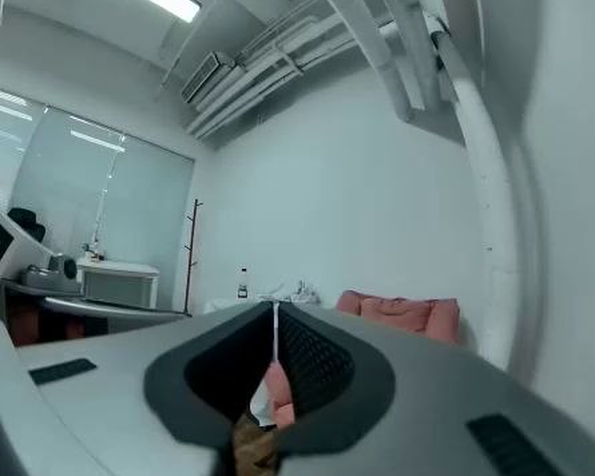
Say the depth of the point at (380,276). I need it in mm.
Maybe 1182 mm.
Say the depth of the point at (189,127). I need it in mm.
Maybe 2353 mm.
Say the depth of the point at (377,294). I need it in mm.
Maybe 1175 mm.
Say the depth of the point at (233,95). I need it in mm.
Maybe 1819 mm.
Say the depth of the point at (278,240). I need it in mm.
Maybe 1707 mm.
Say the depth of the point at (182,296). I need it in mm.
Maybe 2360 mm.
